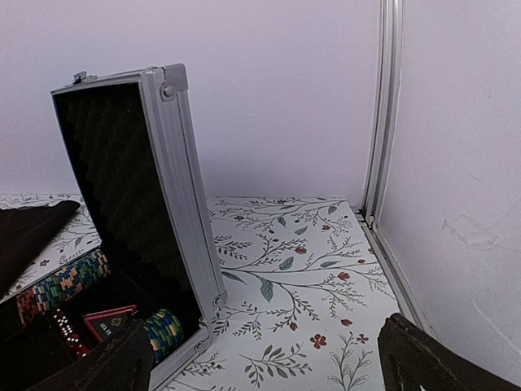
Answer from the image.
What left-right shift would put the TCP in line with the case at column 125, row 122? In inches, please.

Left: 3.7 in.

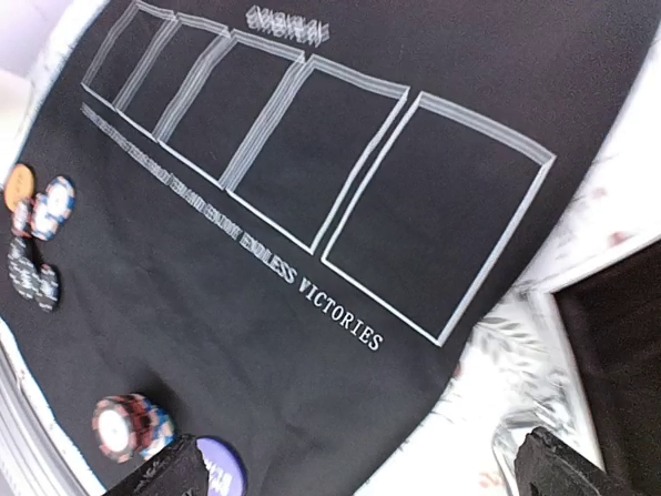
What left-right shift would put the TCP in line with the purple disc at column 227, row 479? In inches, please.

Left: 3.0 in.

